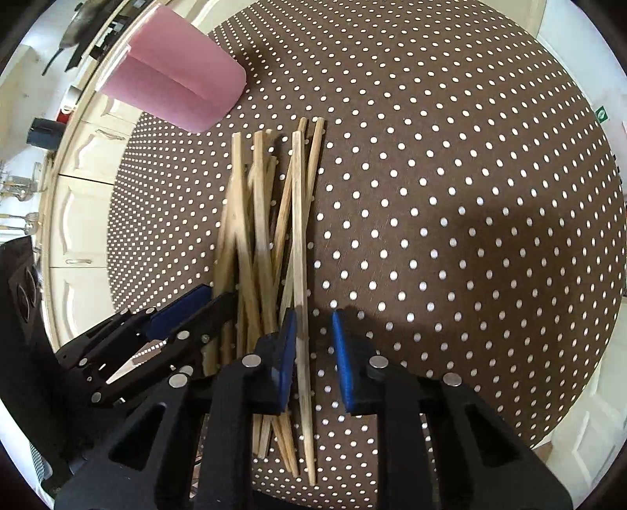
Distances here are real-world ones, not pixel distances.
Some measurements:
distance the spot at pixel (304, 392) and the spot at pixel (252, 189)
It's about 124 mm.
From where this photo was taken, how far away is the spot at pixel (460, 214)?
103 mm from the camera.
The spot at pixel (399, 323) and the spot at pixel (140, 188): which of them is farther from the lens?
The spot at pixel (140, 188) is more distant.
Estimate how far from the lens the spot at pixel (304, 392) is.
Roughly 124 mm.
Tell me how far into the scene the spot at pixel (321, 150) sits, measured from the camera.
I'd estimate 132 mm.
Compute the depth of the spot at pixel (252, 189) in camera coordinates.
That's 140 mm.
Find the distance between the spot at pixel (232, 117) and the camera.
Roughly 162 mm from the viewpoint.
